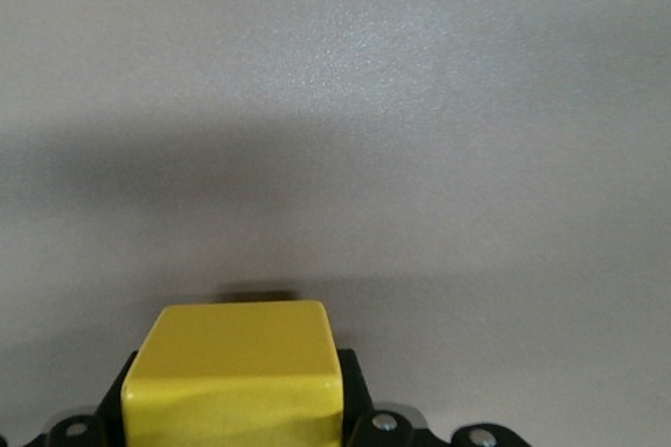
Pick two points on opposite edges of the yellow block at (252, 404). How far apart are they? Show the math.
Real size ≈ 4.8 cm
Edges: (123, 404), (342, 404)
Size in pixels = 342 - 123 = 219 px
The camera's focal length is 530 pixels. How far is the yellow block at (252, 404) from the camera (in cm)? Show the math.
Distance from the camera = focal length · real size / size in pixels = 530 · 4.8 / 219 = 11.6 cm
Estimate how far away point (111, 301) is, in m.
0.17
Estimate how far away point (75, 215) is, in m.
0.17
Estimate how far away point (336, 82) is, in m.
0.17
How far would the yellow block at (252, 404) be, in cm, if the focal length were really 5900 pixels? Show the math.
Distance from the camera = focal length · real size / size in pixels = 5900 · 4.8 / 219 = 129.3 cm
